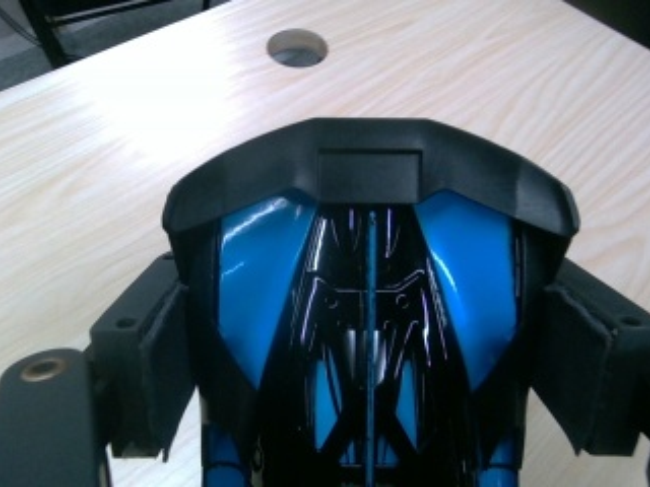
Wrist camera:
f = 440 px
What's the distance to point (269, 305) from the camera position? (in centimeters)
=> Roughly 7.1 centimeters.
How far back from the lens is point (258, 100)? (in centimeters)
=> That's 31.9 centimeters.
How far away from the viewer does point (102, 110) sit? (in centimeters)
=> Around 30.1 centimeters.
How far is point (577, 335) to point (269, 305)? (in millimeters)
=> It's about 47 millimeters.
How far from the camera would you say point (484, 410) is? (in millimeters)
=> 72 millimeters.
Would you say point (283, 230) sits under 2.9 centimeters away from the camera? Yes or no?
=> No.
